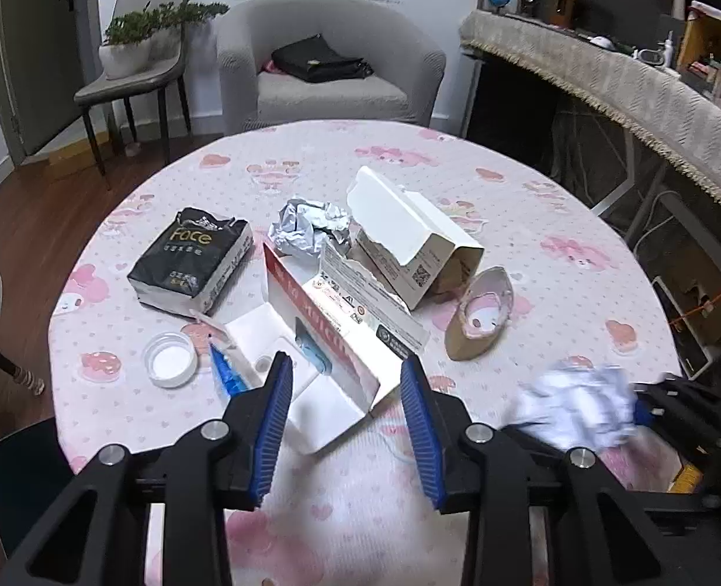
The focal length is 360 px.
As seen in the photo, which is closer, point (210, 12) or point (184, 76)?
point (210, 12)

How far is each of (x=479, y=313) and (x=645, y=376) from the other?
0.453ft

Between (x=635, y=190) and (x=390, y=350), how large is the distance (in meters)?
1.234

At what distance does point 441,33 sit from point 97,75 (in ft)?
5.421

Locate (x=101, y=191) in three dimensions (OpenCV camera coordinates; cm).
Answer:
(-105.8, -40.1, 114.6)

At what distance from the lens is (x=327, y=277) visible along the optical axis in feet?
0.628

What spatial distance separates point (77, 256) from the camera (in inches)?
35.53

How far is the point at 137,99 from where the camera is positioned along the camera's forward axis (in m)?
1.295

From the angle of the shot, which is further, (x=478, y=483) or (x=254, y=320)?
(x=254, y=320)

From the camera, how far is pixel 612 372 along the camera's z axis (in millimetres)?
133

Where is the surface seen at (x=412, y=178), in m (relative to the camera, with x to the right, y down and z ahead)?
(0.049, -0.107, 0.323)

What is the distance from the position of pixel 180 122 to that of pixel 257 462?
71.10 inches

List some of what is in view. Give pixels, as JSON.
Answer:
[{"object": "flattened brown cardboard ring", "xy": [483, 318]}, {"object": "small round clear lid", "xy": [169, 359]}]

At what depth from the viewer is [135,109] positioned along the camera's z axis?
1333mm

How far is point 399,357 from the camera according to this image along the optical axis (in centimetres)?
16.6

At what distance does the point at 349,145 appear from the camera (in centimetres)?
36.0

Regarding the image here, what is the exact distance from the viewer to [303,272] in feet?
0.691

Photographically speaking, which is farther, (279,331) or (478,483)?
(279,331)
